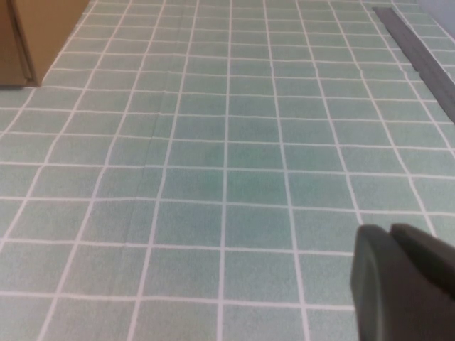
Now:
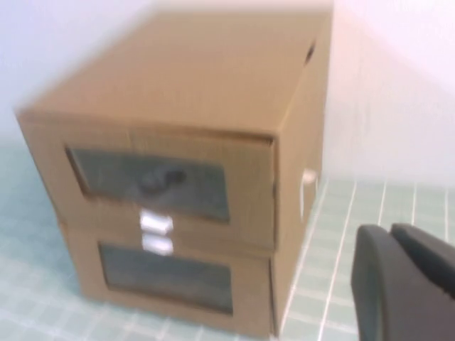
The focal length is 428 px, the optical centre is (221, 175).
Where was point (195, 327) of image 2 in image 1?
out of view
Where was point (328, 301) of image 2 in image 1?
[103, 55]
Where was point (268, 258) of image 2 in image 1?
out of view
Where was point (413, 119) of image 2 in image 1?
out of view
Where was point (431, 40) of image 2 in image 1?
out of view
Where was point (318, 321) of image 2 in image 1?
[88, 68]
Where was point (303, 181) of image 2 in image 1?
out of view
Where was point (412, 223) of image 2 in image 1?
[198, 0]
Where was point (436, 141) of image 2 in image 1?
out of view
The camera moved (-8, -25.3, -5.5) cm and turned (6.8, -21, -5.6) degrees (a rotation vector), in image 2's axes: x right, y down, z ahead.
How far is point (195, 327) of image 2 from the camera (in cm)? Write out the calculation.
Match in image 1: out of view, so can't triangulate
Depth by eye ≈ 57.5 cm
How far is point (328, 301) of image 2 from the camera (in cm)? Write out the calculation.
Match in image 1: (103, 55)
Lens distortion: small
With the camera's turn undone = (103, 55) rotated by (-6.8, 21, 5.6) degrees = (273, 108)
Shift in y = 108 - 301 = -193 px
Pixels from centre = 108 - 175 = -67 px
Depth = (focal length × move down - pixels from centre × move ahead) / shift = (428 × (-25.3) - (-67) × (-5.5)) / (-193) = (-10828.4 - 368.5) / (-193) = -11196.9 / (-193) = 58.0 cm
